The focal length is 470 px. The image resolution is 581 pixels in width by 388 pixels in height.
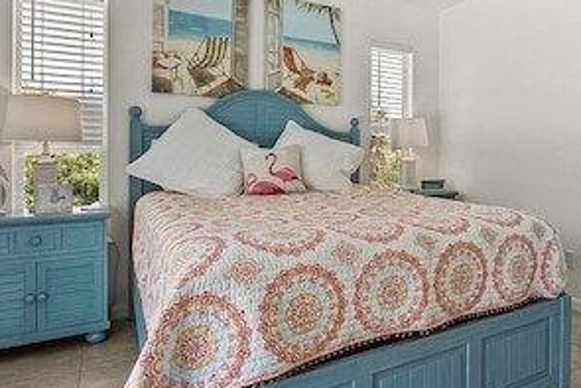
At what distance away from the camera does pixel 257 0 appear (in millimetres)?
3806

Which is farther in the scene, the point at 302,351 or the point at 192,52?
the point at 192,52

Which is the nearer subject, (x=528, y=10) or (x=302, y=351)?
(x=302, y=351)

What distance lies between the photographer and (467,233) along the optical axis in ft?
5.97

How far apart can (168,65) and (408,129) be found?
76.0 inches

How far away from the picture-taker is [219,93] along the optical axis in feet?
12.4

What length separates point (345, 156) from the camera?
3.62 metres

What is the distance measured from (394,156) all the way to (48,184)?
2.61 meters

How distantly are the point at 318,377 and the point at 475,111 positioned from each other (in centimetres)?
321

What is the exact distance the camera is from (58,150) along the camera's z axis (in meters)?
3.61

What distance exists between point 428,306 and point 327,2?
3.09m

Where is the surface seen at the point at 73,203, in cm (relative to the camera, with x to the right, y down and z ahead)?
(-126, 3, 345)

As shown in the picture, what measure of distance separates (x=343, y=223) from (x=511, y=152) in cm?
236

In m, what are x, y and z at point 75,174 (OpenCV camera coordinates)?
(-1.33, -0.16, 3.64)

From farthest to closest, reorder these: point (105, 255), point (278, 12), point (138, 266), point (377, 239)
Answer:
point (278, 12), point (105, 255), point (138, 266), point (377, 239)

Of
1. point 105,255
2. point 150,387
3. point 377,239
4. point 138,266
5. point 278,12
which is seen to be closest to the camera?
point 150,387

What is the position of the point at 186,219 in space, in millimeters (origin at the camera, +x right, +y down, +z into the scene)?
(-411, 100, 2295)

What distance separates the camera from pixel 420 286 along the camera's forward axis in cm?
171

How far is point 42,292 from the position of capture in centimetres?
311

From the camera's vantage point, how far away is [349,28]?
4092mm

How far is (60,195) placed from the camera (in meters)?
3.24

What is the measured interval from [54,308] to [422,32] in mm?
3598
